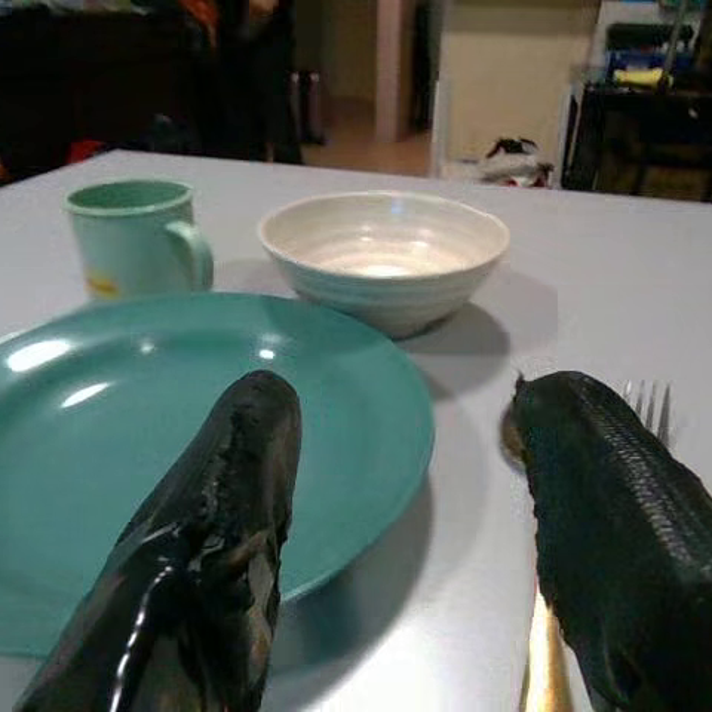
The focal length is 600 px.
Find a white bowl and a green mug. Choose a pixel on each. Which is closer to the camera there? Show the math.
White bowl: pixel (395, 260), depth ≈ 42.2 cm
Green mug: pixel (141, 245), depth ≈ 35.6 cm
Compare the depths: 35.6 < 42.2
Closer: green mug
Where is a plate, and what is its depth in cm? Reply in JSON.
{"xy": [36, 444], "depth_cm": 26.8}
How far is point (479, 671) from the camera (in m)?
0.19
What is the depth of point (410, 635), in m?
0.20
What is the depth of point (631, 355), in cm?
35.6
